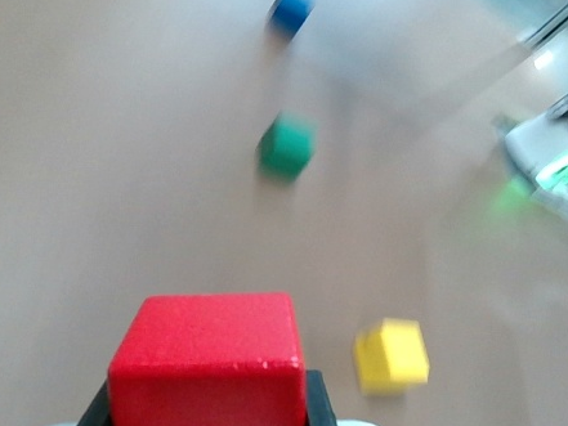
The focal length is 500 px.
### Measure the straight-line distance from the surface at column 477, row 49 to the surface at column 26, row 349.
48.4 in

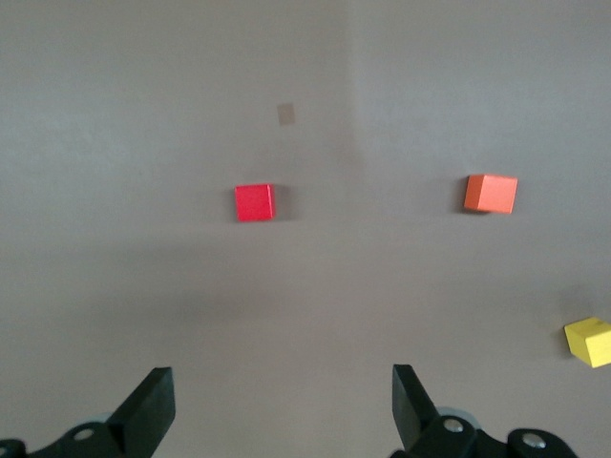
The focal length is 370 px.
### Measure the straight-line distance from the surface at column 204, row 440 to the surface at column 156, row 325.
8.4 in

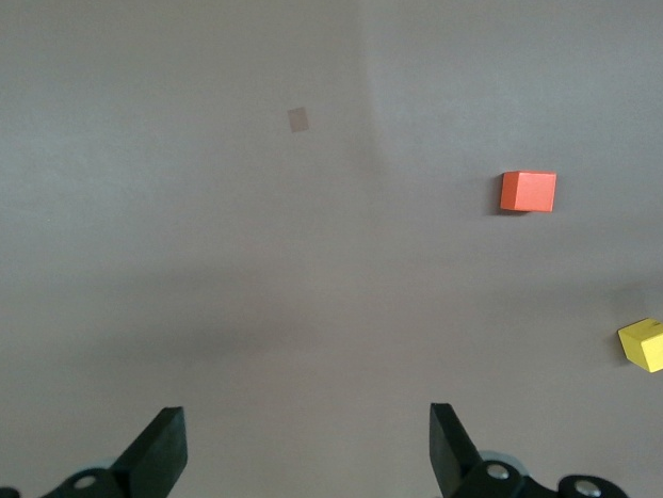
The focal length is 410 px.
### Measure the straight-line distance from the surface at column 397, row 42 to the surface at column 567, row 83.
9.1 in

